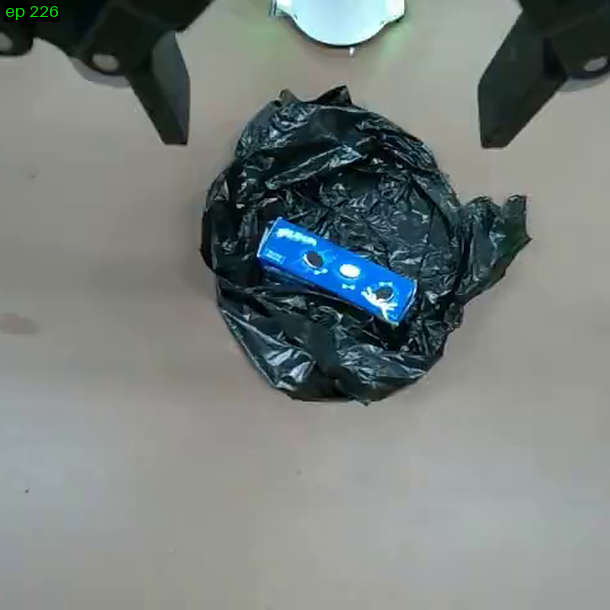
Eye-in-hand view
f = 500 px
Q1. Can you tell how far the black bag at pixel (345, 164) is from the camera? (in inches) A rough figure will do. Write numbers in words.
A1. twenty-five inches

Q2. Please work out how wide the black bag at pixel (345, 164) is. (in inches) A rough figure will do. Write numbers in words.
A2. thirteen inches

